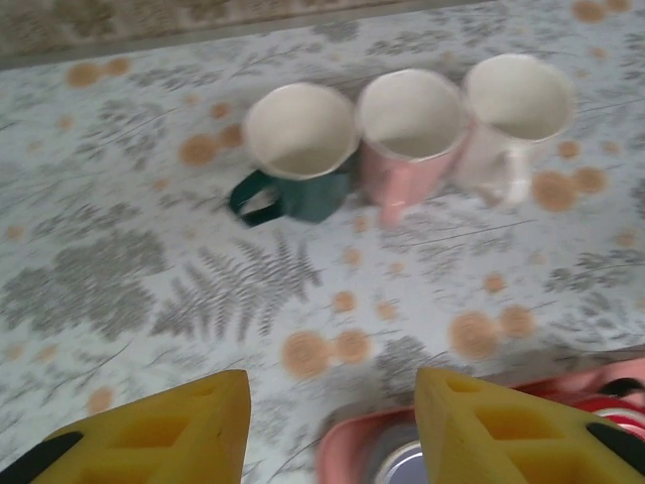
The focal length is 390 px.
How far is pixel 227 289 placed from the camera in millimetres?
359

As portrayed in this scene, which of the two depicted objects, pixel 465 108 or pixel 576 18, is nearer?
pixel 465 108

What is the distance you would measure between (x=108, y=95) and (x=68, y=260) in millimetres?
198

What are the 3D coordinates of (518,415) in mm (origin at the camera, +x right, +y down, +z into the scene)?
(35, 31, 70)

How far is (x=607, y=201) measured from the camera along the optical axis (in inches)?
15.23

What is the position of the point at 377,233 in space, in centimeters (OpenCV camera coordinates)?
(4.9, -0.9, 37.7)

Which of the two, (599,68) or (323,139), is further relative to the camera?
(599,68)

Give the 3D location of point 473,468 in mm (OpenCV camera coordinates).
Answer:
(22, 34, 59)

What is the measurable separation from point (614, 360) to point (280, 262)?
0.30 meters

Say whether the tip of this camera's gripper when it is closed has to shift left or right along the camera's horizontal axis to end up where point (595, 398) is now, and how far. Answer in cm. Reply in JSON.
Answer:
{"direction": "right", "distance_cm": 16.8}

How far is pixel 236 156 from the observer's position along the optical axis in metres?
0.41

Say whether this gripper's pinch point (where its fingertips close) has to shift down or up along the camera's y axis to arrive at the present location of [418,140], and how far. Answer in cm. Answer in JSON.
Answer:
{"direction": "up", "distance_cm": 12.2}

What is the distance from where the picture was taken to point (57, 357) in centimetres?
33.9

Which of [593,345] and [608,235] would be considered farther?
[608,235]

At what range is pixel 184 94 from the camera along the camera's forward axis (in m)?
0.44

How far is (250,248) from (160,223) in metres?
0.09

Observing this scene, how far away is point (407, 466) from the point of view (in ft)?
0.75

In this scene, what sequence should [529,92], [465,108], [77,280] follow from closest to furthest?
[465,108], [529,92], [77,280]

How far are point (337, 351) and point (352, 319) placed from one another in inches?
1.22

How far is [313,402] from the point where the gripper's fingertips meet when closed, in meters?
0.25

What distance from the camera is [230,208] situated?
0.29 metres

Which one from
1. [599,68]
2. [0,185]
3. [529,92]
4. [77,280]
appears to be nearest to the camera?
[529,92]

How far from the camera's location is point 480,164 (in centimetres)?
32.6

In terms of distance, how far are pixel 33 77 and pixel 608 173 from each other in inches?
25.38

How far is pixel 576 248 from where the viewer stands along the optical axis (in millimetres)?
369

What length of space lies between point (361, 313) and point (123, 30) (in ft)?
1.49

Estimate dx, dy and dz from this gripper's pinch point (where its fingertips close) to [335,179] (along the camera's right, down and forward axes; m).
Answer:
(0.005, -0.080, 0.196)
